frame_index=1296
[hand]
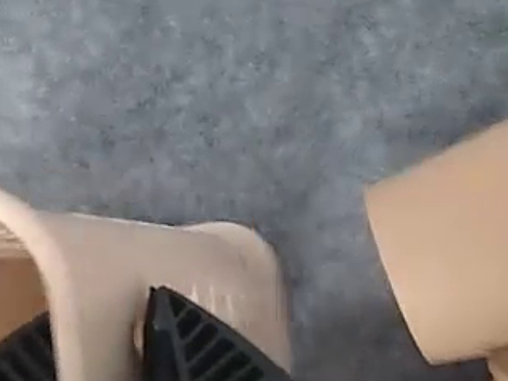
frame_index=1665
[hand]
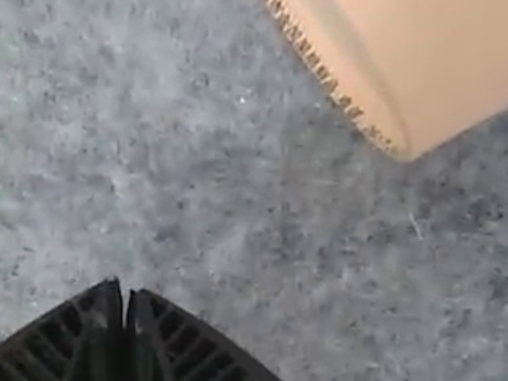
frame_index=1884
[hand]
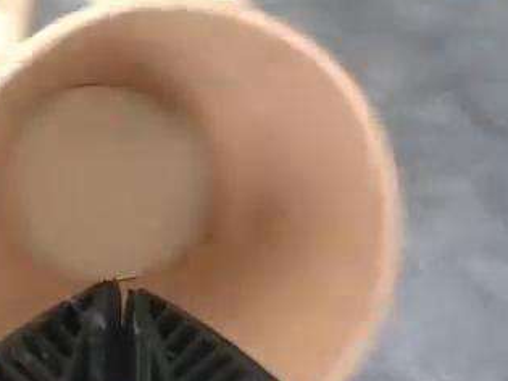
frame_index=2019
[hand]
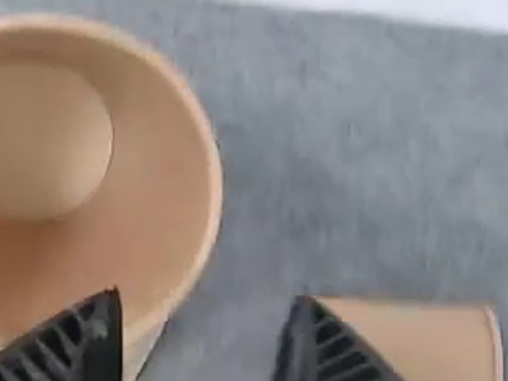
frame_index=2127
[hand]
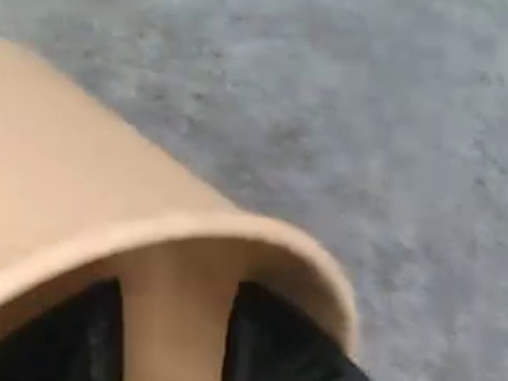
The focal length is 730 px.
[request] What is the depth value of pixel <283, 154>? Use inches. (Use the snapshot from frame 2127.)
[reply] 7.0
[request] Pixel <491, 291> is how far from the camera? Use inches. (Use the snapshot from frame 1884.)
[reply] 8.7
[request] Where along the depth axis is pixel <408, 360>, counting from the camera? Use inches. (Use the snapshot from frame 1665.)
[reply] 5.9
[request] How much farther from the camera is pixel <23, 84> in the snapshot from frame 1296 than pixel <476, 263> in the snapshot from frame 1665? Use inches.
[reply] 4.8
